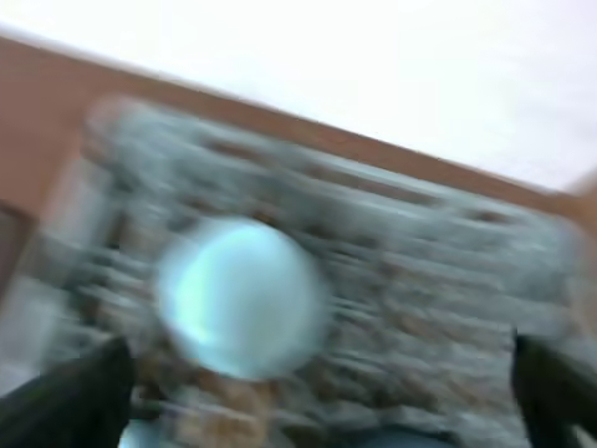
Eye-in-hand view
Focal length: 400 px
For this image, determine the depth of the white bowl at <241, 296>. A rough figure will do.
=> approx. 282 millimeters
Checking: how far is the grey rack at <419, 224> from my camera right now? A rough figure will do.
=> approx. 404 millimeters
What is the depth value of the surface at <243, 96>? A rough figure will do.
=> approx. 512 millimeters
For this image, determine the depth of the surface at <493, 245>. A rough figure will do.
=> approx. 416 millimeters
